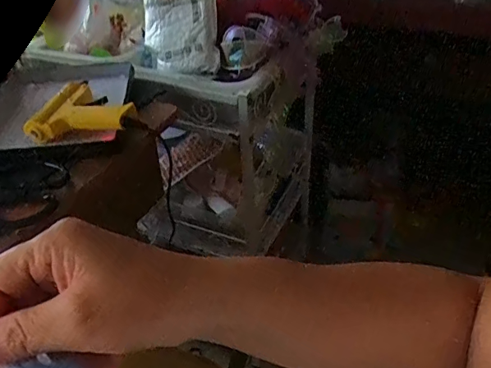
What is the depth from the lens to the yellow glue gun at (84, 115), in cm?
58.2
